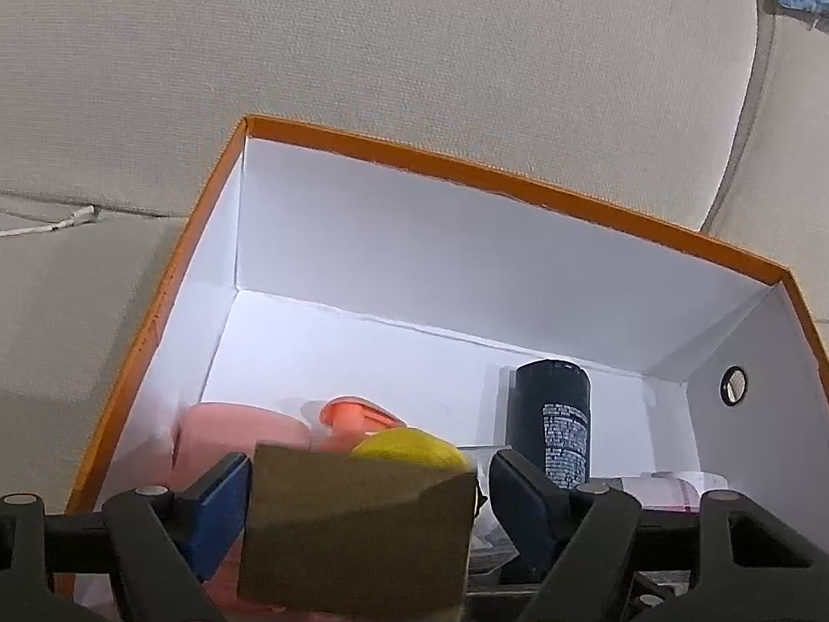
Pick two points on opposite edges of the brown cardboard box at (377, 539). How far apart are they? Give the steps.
Real span ≈ 5.1 cm
Edge pixels: (245, 523), (468, 551)
Span in the image = √((468 - 245)² + (551 - 523)²) = 225 px
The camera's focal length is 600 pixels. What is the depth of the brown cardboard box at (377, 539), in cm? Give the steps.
Distance from the camera = focal length × real span / span in the image = 600 × 5.1 / 225 = 13.6 cm
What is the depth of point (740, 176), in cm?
41.6
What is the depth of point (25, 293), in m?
0.321
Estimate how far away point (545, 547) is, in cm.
10.5
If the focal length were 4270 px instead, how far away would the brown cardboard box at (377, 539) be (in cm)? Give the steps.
Distance from the camera = focal length × real span / span in the image = 4270 × 5.1 / 225 = 96.8 cm
